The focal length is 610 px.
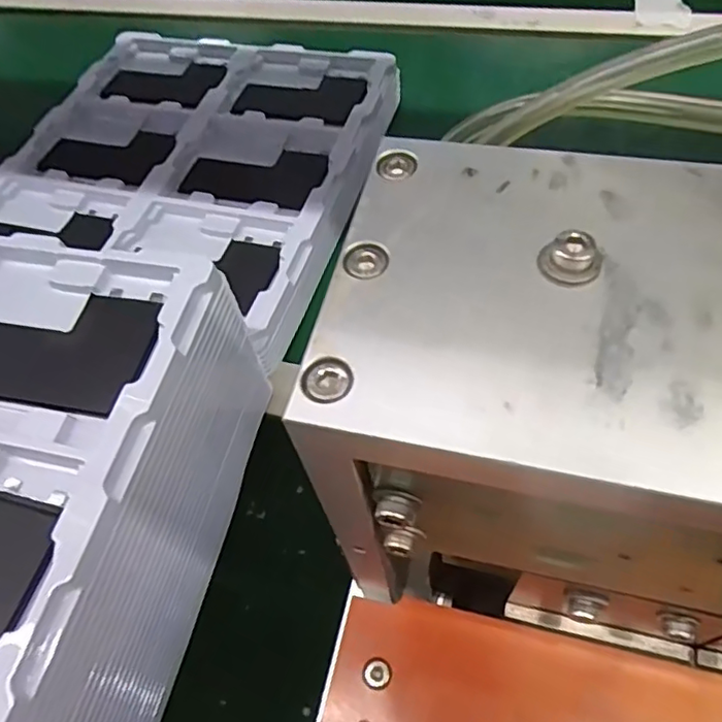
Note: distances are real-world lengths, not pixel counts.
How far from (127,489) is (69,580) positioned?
3.9cm

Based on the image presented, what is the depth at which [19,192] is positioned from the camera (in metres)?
0.490

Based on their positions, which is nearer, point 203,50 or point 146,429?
point 146,429

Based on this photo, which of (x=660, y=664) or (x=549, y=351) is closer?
(x=549, y=351)

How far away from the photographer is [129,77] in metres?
0.567

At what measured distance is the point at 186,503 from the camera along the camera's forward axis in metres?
0.298

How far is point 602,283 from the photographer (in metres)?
0.120

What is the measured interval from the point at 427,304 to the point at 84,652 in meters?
0.204

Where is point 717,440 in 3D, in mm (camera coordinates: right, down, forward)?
(59, 13, 102)

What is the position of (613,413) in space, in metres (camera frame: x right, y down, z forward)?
(0.043, 0.009, 0.106)

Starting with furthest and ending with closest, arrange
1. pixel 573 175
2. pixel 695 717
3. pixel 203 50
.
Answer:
pixel 203 50 → pixel 695 717 → pixel 573 175

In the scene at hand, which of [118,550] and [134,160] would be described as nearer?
[118,550]

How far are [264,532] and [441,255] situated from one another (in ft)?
0.875

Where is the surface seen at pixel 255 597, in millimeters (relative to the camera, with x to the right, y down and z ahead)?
(-60, 134, 349)

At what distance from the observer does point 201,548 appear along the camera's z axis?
1.068 ft

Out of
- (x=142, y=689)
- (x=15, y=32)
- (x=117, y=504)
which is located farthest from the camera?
(x=15, y=32)

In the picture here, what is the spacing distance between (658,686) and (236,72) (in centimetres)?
54.3

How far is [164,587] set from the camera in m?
0.291

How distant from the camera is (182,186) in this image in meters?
0.472

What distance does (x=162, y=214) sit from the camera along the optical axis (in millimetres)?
459

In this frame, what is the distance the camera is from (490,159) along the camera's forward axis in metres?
0.142

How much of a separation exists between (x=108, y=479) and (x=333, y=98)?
15.27 inches
